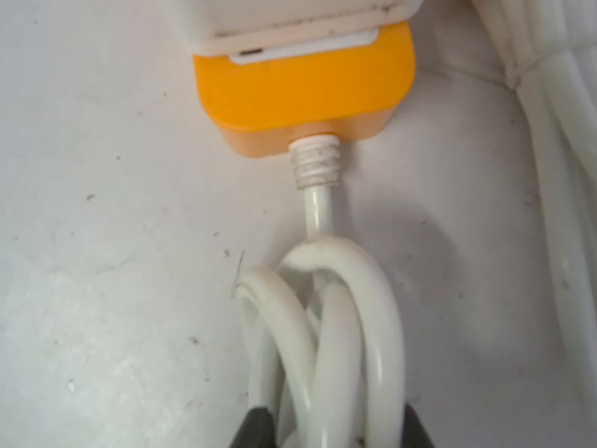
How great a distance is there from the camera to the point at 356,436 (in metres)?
0.082

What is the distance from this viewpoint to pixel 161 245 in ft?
0.394

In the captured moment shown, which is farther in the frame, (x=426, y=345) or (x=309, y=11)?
(x=426, y=345)

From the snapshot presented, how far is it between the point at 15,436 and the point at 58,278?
39mm

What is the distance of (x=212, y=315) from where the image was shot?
12.1 cm

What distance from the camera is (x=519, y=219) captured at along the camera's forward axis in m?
0.121

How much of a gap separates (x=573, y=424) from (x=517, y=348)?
26mm

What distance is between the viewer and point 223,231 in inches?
4.74

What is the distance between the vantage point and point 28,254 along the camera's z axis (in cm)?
12.0

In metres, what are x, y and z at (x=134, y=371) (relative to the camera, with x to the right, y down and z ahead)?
(-0.043, 0.036, 0.120)

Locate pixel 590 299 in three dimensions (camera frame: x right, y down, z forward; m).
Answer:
(0.065, 0.015, 0.092)

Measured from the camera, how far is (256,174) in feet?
0.395

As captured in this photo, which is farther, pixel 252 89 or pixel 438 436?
pixel 438 436

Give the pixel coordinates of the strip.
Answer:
(305, 99)

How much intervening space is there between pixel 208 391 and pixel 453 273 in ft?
0.244

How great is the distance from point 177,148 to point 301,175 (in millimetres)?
38

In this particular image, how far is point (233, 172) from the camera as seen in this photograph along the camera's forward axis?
120 mm

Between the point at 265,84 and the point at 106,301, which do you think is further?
the point at 106,301
